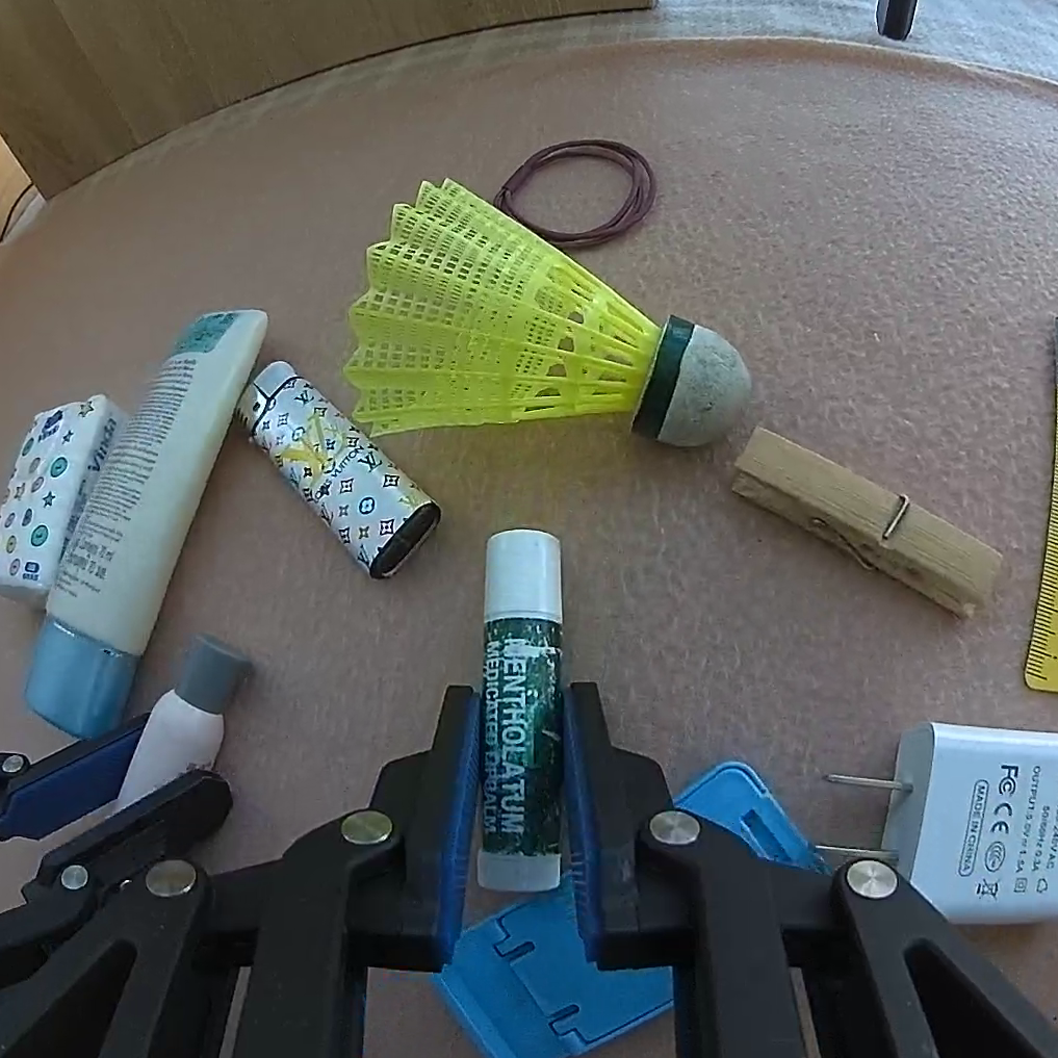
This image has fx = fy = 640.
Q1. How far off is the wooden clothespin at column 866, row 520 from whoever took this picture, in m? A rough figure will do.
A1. approximately 0.11 m

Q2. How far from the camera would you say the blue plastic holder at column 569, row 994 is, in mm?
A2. approximately 104 mm

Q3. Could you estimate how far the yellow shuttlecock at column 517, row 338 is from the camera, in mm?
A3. approximately 122 mm

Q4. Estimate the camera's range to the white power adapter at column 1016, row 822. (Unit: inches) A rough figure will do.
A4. approximately 3 in

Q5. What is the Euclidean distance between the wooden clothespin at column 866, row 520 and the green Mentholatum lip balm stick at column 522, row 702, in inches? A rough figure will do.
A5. approximately 3 in

